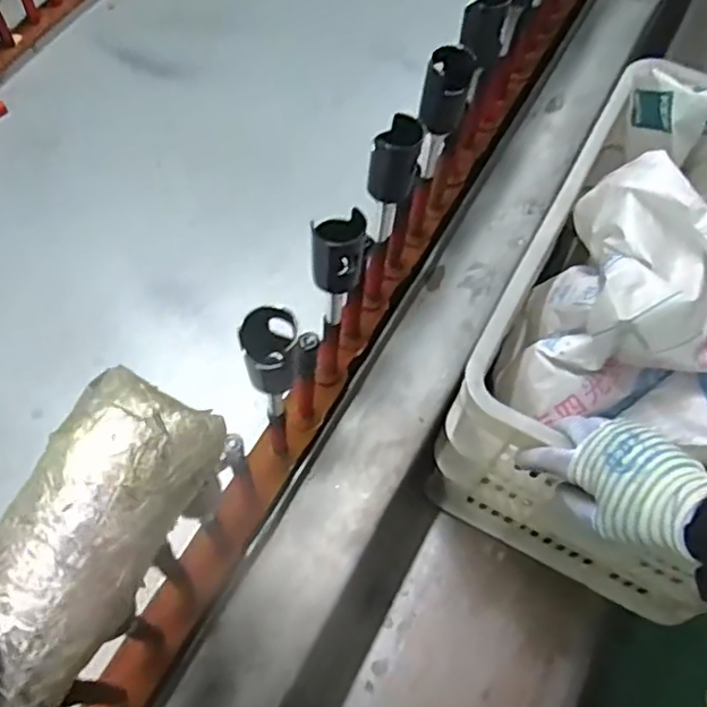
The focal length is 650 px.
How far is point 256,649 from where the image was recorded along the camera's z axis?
23.29 inches

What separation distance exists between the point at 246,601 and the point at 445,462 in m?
0.285

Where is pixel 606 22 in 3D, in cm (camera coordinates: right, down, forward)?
(43.4, -56.9, 119.8)

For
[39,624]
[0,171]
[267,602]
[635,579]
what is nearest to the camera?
[39,624]

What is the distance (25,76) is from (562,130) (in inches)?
31.81

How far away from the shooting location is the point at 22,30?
100.9 centimetres

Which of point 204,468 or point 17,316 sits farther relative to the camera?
point 17,316

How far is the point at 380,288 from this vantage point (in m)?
0.751

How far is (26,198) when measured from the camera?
0.862 meters

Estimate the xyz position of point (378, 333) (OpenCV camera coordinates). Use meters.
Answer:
(0.028, -0.022, 0.760)

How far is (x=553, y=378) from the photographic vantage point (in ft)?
2.303

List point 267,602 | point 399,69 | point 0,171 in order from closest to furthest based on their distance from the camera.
point 267,602 < point 0,171 < point 399,69

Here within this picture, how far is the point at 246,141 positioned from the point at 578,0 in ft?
2.165

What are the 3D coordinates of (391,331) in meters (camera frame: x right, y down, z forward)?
(0.044, -0.025, 0.778)

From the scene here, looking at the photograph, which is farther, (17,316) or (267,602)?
(17,316)

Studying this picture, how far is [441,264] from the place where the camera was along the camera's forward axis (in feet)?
2.783

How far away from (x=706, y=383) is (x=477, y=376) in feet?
0.917

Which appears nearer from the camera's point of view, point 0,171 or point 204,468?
point 204,468

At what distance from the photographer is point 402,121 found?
0.587 meters

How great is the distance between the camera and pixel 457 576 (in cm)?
82.1

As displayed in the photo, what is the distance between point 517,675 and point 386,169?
23.77 inches

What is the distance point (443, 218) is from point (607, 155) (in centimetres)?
30.5

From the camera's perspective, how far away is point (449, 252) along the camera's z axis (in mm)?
859
